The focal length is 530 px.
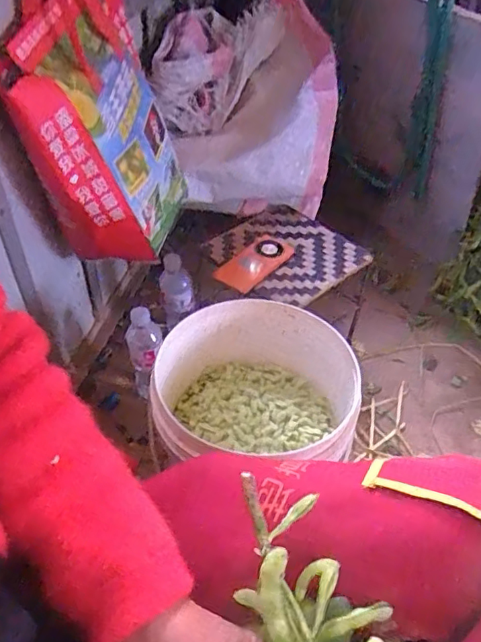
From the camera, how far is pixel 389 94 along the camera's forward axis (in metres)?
1.228

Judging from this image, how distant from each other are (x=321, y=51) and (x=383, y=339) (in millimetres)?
563

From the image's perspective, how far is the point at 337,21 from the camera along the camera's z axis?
126.2cm

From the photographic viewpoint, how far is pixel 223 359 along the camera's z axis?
0.824 metres

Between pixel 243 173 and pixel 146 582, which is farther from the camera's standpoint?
pixel 243 173

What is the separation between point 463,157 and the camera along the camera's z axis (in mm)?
1206

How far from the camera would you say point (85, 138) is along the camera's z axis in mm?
698

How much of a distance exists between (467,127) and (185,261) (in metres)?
0.638

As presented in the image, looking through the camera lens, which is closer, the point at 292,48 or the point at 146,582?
the point at 146,582

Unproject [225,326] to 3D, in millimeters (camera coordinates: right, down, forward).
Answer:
(-22, 12, 785)

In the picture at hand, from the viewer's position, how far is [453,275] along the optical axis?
1.181 metres

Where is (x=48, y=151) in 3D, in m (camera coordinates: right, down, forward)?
(-0.231, -0.198, 0.679)

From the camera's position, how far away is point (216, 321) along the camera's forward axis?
76.7cm

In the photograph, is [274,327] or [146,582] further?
[274,327]

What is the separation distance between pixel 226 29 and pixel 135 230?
484mm

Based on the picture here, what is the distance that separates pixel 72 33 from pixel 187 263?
0.405m

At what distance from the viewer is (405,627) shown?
0.373 metres

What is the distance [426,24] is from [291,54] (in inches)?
9.50

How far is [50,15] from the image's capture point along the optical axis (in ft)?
2.240

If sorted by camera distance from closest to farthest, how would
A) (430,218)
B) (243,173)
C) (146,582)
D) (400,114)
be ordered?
(146,582), (243,173), (400,114), (430,218)

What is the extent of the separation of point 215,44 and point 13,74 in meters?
0.487

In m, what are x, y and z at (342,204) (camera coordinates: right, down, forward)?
(0.285, -0.311, 1.528)

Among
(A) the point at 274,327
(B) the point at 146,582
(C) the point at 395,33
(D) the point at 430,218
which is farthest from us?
(D) the point at 430,218
